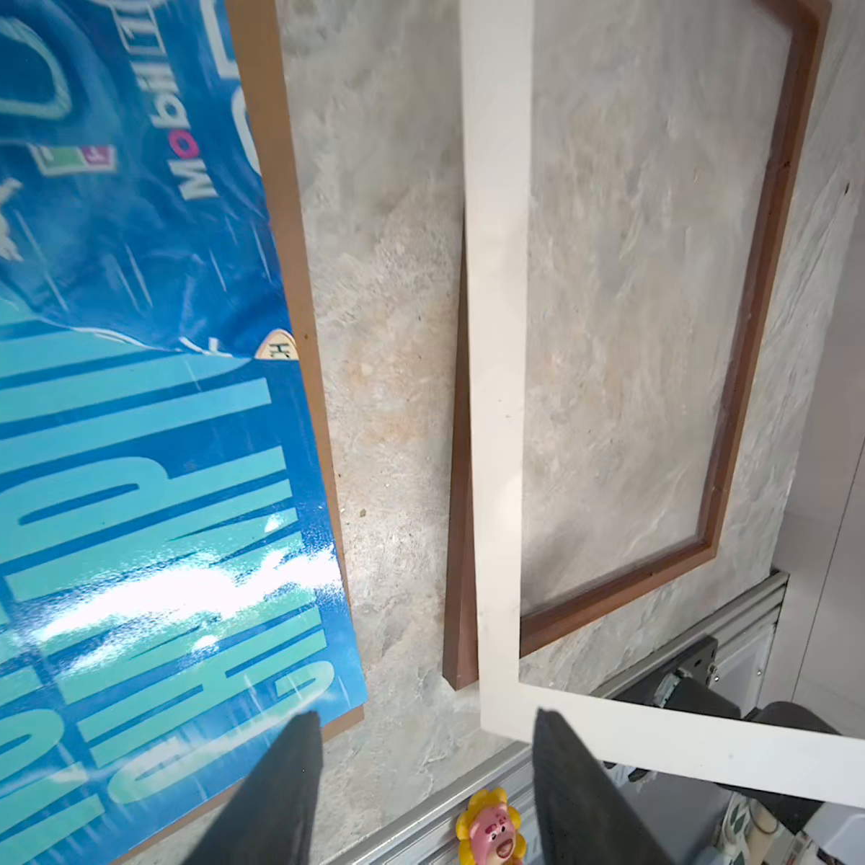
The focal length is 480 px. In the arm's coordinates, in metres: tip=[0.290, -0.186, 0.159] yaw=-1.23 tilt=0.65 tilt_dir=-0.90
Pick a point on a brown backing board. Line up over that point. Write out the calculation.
Brown backing board: pixel (300, 300)
Where the gripper would land: (223, 500)
Offset right in the image ≈ 0.038 m
Offset up in the image ≈ 0.078 m
Image right, in the arm's axes = (cos(yaw), sin(yaw)) = (cos(-1.23), sin(-1.23)) = (0.334, -0.942)
Image up, in the arm's axes = (-sin(yaw), cos(yaw)) = (0.942, 0.334)
Move = offset right × image right + offset up × image up = 0.038 × (0.334, -0.942) + 0.078 × (0.942, 0.334) = (0.086, -0.010) m
Goal = tip + move = (0.290, -0.186) + (0.086, -0.010) = (0.376, -0.196) m
Length of the move = √(0.086² + (-0.010)²) = 0.087 m
Lined up before moving (within 0.02 m)? 0.087 ≥ 0.02, so no
